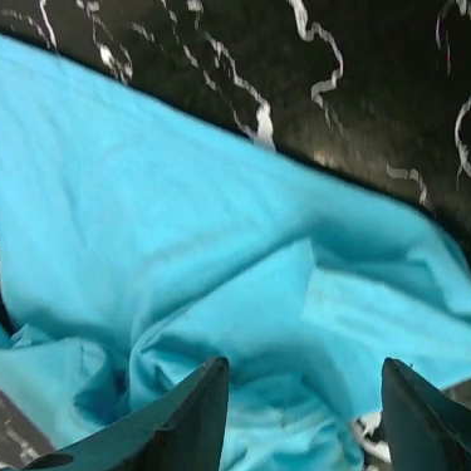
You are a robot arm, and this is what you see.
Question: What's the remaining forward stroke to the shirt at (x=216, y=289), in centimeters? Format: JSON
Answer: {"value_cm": 9.0}

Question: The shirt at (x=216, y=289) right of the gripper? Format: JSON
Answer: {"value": false}

